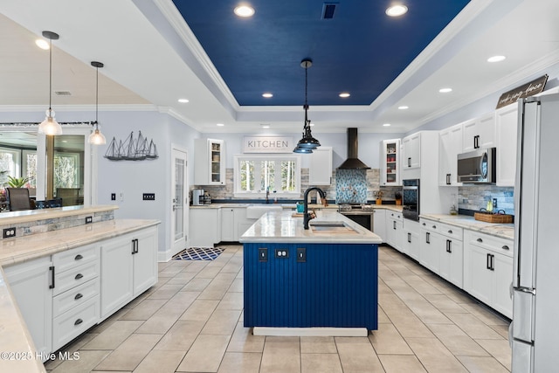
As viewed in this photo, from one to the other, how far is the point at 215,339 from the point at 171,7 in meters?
2.88

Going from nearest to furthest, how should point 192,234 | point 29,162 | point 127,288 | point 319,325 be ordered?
point 319,325 < point 127,288 < point 192,234 < point 29,162

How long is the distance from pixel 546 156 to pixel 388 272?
3.90 meters

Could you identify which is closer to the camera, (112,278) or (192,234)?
(112,278)

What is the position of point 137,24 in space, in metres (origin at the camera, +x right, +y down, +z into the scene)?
(-1.13, -1.29, 2.58)

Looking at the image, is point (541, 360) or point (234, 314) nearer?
point (541, 360)

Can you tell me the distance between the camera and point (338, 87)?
16.5 feet

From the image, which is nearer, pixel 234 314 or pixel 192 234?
pixel 234 314

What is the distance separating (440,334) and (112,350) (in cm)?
278

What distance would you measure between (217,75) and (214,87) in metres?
0.20

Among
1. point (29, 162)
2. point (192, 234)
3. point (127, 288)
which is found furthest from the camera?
point (29, 162)

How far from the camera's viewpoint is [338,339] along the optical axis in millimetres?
2768

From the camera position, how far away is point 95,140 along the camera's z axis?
13.8 ft

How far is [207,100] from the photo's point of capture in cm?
491

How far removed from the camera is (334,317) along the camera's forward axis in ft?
9.25

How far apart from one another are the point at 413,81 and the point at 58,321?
4.57m

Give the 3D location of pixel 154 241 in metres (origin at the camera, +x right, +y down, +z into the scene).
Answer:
(-1.55, 0.68, 4.00)

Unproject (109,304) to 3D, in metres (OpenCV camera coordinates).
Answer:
(-1.61, 1.12, 3.06)

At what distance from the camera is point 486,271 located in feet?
11.0

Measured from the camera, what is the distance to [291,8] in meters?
2.77

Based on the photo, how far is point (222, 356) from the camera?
2.49m

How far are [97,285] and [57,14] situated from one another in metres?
2.21

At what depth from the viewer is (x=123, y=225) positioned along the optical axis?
11.6 feet
